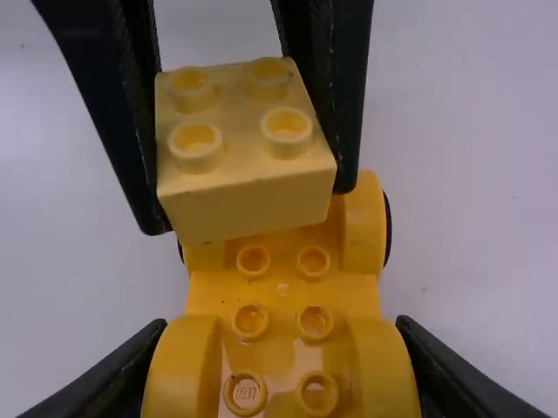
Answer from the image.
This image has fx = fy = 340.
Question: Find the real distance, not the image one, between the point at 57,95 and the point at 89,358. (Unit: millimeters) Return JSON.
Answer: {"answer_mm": 137}

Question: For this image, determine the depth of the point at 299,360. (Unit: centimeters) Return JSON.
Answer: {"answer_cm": 8.0}

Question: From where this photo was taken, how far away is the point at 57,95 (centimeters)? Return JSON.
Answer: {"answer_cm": 17.2}

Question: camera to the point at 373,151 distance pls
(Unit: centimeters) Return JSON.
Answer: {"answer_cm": 14.7}

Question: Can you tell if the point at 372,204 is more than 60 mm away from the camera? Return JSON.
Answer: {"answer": true}

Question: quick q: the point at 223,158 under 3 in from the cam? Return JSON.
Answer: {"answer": true}

